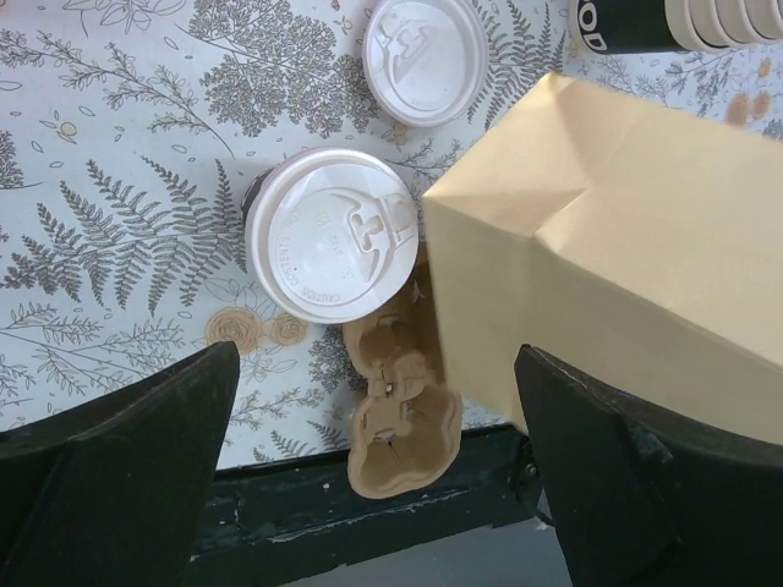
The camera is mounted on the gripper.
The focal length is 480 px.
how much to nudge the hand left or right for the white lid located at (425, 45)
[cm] Right by 3.0 centimetres.
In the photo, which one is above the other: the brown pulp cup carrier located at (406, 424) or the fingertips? The fingertips.
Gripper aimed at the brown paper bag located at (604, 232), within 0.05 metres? No.
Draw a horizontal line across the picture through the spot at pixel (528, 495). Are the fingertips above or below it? Above.
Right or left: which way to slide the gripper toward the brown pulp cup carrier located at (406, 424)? Right.
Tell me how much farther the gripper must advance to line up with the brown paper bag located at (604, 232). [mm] 67 millimetres.
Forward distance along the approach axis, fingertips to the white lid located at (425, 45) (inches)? 10.5 inches.
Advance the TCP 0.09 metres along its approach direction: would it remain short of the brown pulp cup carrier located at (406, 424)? Yes.
